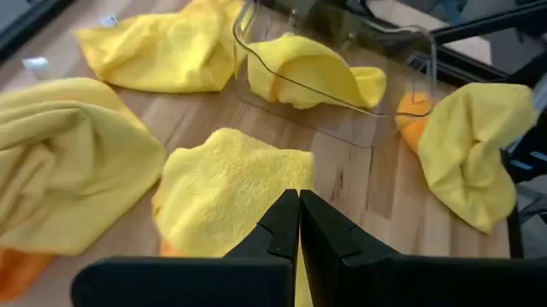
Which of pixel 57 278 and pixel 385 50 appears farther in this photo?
pixel 385 50

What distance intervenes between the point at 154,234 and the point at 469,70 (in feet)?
2.001

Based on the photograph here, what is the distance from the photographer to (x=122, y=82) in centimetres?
36.0

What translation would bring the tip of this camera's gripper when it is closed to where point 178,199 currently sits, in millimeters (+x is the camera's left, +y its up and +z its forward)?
(109, -25, 171)

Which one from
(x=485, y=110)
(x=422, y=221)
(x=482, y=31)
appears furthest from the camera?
(x=482, y=31)

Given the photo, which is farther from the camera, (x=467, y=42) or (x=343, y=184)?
(x=467, y=42)

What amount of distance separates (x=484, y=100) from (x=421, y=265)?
0.387m

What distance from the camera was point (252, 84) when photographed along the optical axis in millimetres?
380

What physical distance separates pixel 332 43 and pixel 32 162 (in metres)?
0.454

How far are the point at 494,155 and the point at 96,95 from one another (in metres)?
0.526

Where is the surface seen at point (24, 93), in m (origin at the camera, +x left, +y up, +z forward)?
(0.260, 0.065, 0.284)

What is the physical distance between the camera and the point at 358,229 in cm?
7.1

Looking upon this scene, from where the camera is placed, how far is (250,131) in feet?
1.259

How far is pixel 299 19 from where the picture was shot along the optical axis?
1.613 feet

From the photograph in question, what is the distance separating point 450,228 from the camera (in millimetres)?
384

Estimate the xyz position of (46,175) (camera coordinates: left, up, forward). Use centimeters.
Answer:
(21.3, -1.8, 25.5)

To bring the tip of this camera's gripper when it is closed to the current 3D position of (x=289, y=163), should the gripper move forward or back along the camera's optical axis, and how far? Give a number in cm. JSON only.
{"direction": "forward", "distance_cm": 19.4}

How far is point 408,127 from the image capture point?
0.417m

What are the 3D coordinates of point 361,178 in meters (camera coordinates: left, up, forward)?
(-0.120, -0.032, 0.389)

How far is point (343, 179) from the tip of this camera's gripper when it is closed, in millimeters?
285

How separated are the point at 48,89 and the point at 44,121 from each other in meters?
0.070

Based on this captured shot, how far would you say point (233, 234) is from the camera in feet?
0.849

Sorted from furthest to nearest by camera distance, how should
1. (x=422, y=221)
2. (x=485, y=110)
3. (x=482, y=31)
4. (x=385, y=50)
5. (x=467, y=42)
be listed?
(x=467, y=42)
(x=385, y=50)
(x=482, y=31)
(x=422, y=221)
(x=485, y=110)

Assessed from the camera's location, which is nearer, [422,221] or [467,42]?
[422,221]

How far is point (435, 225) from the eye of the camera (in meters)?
0.381

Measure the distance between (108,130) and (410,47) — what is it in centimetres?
47.9

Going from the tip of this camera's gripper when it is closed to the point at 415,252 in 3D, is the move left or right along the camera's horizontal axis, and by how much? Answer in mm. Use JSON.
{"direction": "right", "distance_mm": 173}
